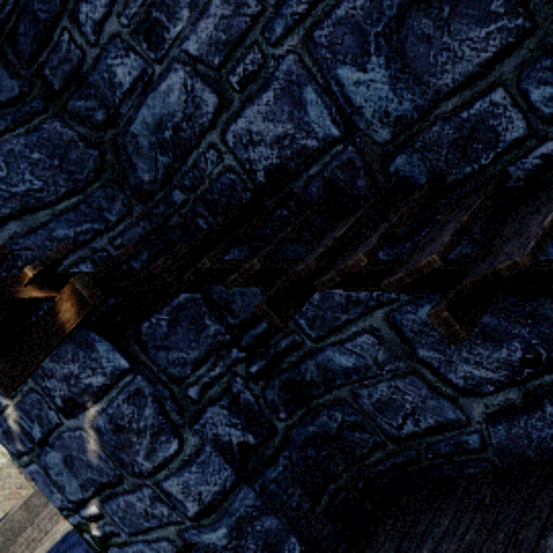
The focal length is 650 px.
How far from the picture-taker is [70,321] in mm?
3709

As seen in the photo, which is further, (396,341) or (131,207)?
(131,207)

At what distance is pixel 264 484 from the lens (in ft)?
16.3

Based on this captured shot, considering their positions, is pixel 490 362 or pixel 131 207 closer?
pixel 490 362

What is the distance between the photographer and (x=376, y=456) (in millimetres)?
5526

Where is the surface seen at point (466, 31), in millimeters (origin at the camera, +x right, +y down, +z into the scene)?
(910, -1199, 3697)

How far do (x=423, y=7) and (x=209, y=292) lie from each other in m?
2.62

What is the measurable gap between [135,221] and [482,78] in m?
2.77

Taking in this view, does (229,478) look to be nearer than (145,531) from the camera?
Yes

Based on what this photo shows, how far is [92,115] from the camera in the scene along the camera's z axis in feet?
17.3

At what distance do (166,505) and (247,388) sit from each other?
1.23 metres

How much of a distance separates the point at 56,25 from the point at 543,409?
4.46m

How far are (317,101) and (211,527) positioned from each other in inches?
116

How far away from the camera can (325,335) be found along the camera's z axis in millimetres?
5210

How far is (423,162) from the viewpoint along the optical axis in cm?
414

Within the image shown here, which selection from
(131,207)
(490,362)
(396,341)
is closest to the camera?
(490,362)

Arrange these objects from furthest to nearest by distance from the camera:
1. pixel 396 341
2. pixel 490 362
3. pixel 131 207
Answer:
pixel 131 207
pixel 396 341
pixel 490 362

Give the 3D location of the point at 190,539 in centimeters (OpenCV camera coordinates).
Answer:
(-65, 199, 467)

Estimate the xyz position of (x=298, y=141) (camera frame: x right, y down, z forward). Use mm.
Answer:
(107, -849, 4496)

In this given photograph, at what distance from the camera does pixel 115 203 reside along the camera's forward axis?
5.33m

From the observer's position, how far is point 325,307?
5.07 metres

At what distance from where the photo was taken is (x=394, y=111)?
13.4 feet

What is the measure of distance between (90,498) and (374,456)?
246cm
